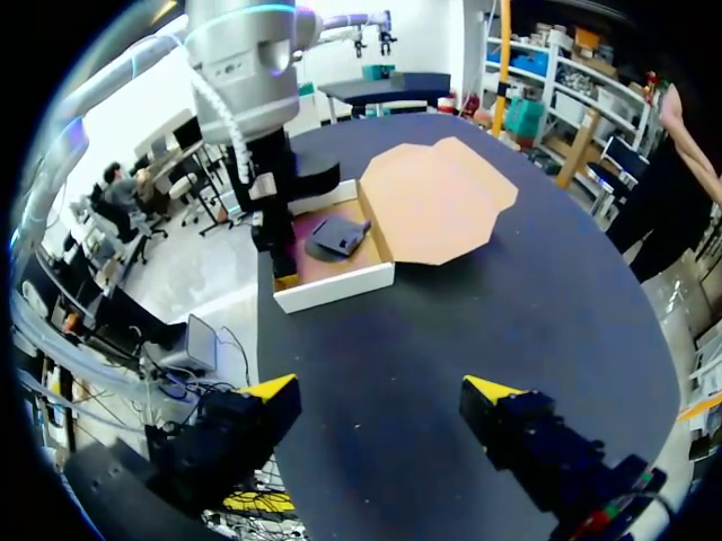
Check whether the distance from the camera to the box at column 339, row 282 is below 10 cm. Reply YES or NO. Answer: NO
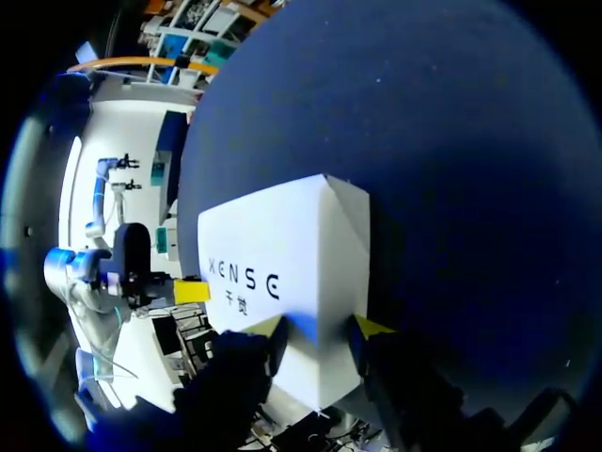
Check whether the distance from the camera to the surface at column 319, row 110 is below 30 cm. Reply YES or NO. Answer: YES
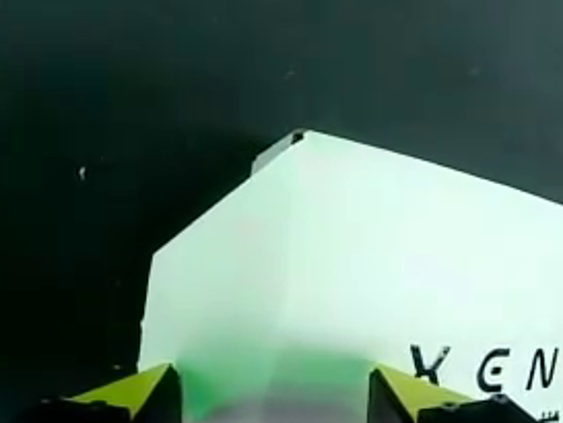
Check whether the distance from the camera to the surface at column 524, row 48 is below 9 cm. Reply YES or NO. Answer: NO
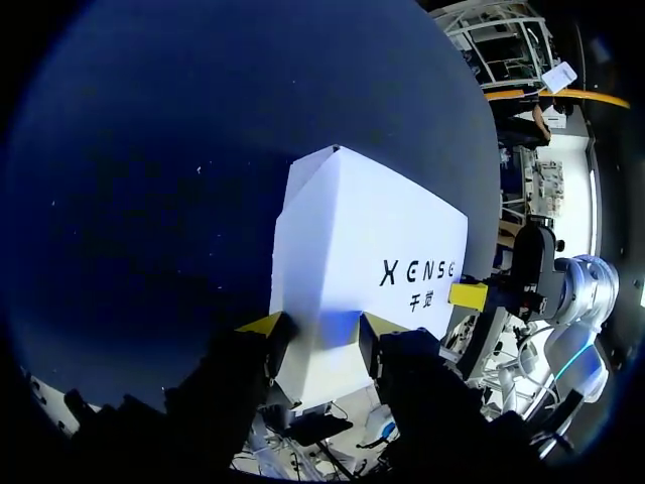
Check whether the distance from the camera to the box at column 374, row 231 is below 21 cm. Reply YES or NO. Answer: YES
